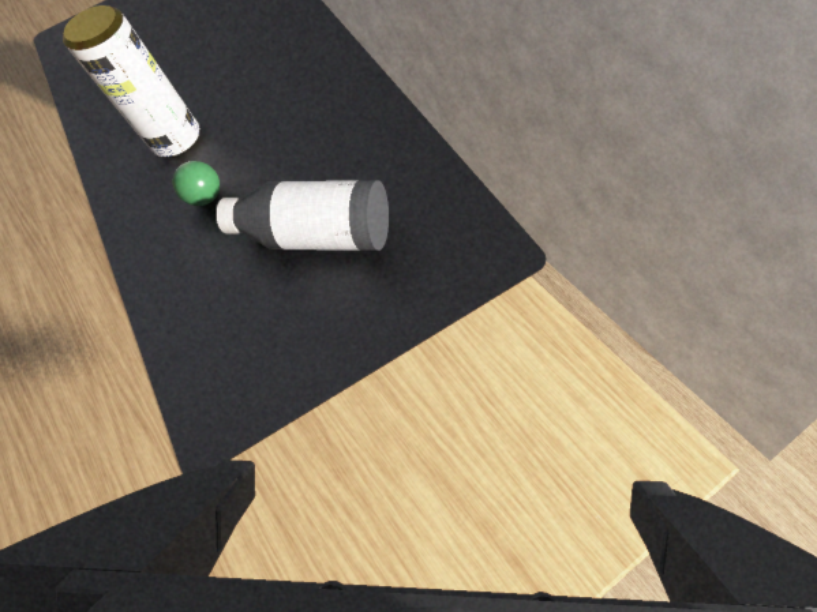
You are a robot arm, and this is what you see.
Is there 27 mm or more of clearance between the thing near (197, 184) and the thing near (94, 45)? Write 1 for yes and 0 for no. 1
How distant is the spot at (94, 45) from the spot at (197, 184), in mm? 130 mm
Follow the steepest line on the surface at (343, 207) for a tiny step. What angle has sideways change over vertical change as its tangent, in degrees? 65°
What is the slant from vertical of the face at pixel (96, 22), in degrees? 90°
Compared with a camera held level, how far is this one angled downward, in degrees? 58°
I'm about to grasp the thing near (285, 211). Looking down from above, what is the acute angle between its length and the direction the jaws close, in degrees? 5°
